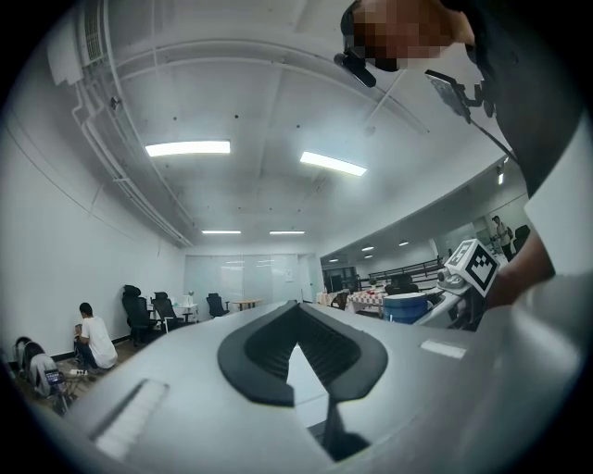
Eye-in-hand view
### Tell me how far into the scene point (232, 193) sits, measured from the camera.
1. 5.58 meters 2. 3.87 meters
2. 3.87 meters

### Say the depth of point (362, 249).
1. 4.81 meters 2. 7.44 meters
1. 4.81 meters

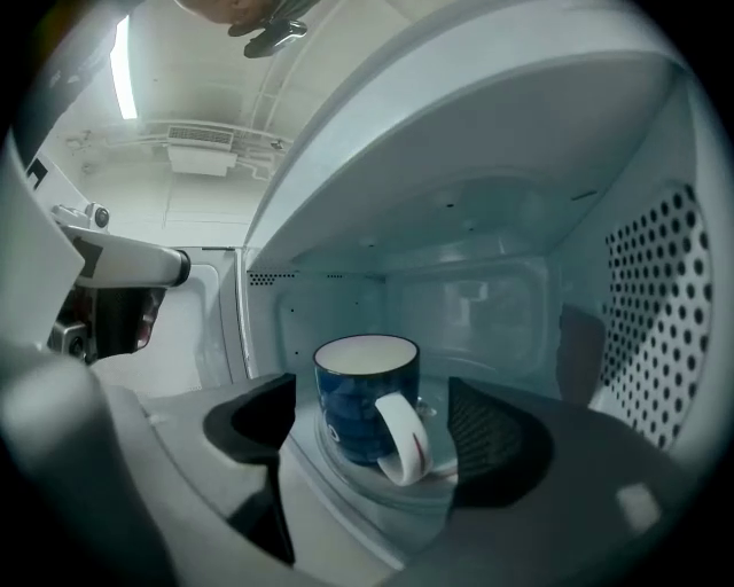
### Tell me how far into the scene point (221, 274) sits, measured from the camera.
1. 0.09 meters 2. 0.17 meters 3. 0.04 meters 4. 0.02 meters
2. 0.17 meters

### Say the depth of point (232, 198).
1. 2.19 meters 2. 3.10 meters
1. 2.19 meters

